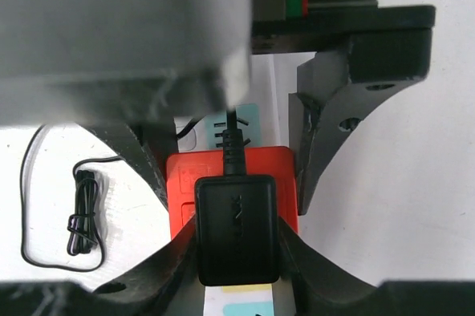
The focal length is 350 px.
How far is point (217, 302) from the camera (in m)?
0.243
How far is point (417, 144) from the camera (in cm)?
23.6
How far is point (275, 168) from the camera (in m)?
0.149
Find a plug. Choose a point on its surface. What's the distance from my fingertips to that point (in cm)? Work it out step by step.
Where the fingertips would meet: at (239, 223), depth ≈ 14.9 cm
Plug: at (236, 206), depth ≈ 11.0 cm
Ahead = object depth − fingertip depth = 11.0 − 14.9 = -3.9 cm
Right of the fingertips ≈ -0.1 cm
Down from the fingertips ≈ -1.0 cm
Distance = √(ahead² + right² + down²) = √((-3.9)² + (-0.1)² + (-1.0)²) = 4.0 cm
